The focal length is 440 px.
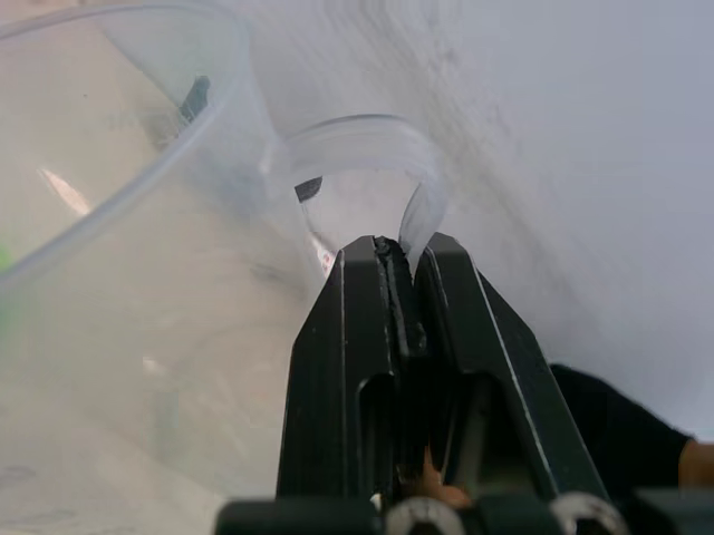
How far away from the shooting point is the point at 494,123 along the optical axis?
0.560 m

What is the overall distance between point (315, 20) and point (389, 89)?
119mm

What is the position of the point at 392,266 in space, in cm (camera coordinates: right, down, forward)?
(0.6, 0.0, 7.3)

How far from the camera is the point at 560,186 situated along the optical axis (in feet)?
1.956

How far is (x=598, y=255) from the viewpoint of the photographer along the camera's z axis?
660mm

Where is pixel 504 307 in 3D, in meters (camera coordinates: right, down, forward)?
(0.026, 0.008, 0.077)

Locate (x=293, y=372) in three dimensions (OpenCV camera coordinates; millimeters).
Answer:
(-9, 15, 61)

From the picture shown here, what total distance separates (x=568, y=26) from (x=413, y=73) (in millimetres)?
177

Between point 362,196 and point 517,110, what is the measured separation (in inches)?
8.98

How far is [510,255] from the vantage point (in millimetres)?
669

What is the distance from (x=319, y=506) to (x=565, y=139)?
0.603 m

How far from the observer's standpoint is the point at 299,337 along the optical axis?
64 millimetres

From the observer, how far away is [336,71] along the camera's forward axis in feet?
1.754

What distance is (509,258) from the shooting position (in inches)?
26.44

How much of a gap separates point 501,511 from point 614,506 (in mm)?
15

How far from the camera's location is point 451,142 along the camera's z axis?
580 millimetres

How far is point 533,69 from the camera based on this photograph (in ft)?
1.681

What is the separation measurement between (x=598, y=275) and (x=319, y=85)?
51.0cm
